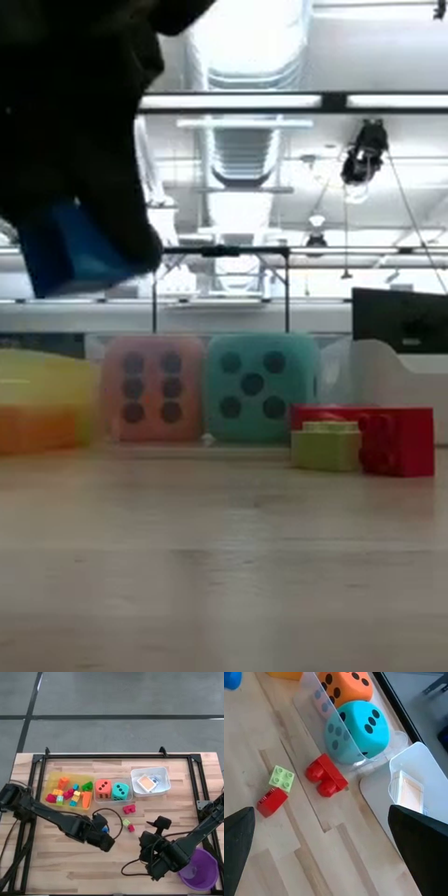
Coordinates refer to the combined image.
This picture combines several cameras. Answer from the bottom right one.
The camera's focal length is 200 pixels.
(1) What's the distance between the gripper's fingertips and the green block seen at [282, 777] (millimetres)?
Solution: Around 187 millimetres, I'd say.
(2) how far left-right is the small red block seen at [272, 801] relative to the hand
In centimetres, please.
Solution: Should be 5.6 centimetres left.
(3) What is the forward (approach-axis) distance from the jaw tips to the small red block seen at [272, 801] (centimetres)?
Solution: The small red block seen at [272, 801] is 13.7 centimetres ahead.
